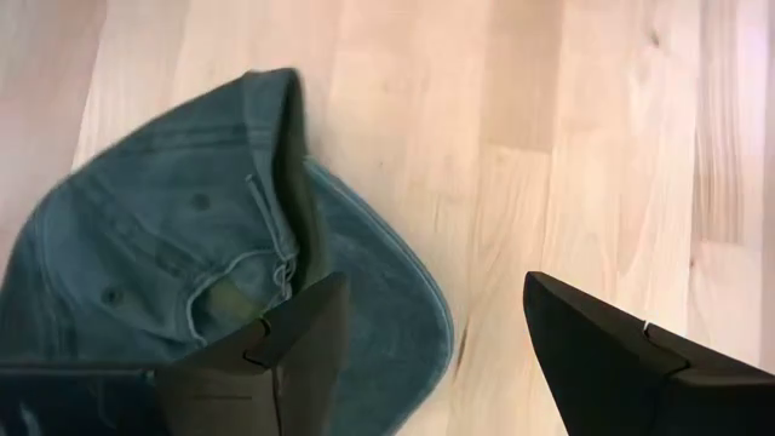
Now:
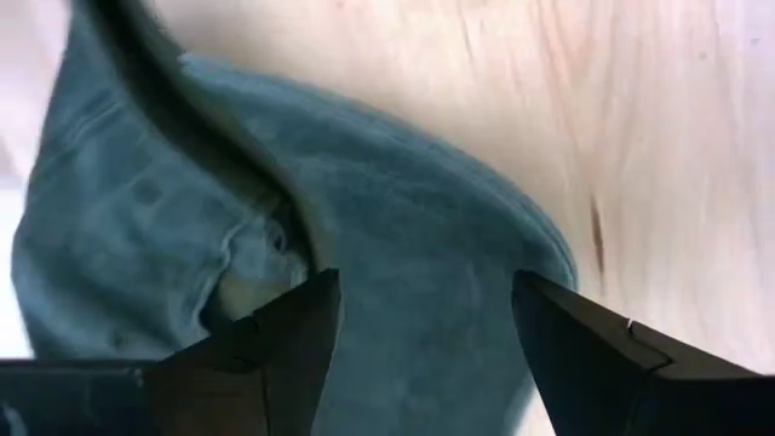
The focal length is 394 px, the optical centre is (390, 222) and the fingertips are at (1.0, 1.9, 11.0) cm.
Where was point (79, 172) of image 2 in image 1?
[155, 162]
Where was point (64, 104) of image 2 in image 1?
[177, 119]
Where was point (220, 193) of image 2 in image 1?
[253, 225]
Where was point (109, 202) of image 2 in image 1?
[162, 195]
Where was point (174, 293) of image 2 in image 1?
[174, 278]
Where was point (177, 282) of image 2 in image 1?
[178, 271]
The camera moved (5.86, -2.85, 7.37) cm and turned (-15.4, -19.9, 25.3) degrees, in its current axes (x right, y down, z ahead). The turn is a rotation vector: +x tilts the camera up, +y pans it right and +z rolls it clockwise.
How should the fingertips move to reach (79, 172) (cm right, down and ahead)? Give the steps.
Match in image 1: (155, 162)
Lens distortion: small
Without the rotation = (155, 162) rotated by (15.4, 19.9, -25.3) degrees = (281, 137)
Disparity in x = 281 − 79 = 202 px
Pixels from centre = 281 − 390 = -109 px
Depth = (focal length × move right − pixels from centre × move ahead) / disparity = (394 × 5.86 − (-109) × 7.37) / 202 = (2308.84 − (-803.33)) / 202 = 3112.17 / 202 = 15.4 cm
Right of the camera ≈ -12.4 cm
Down from the camera ≈ -2.0 cm
Offset = (right, down, depth) − fingertips = (-12.4, -2.0, 15.4) − (1.0, 1.9, 11.0) = (-13.4, -3.9, 4.4) cm
Between the fingers? no
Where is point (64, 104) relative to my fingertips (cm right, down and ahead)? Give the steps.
Match in image 1: (177, 119)
Lens distortion: small
Without the rotation = (177, 119) rotated by (15.4, 19.9, -25.3) degrees = (276, 91)
Disparity in x = 276 − 64 = 212 px
Pixels from centre = 276 − 390 = -114 px
Depth = (focal length × move right − pixels from centre × move ahead) / disparity = (394 × 5.86 − (-114) × 7.37) / 212 = (2308.84 − (-840.18)) / 212 = 3149.02 / 212 = 14.9 cm
Right of the camera ≈ -12.5 cm
Down from the camera ≈ -4.5 cm
Offset = (right, down, depth) − fingertips = (-12.5, -4.5, 14.9) − (1.0, 1.9, 11.0) = (-13.5, -6.4, 3.9) cm
Between the fingers? no
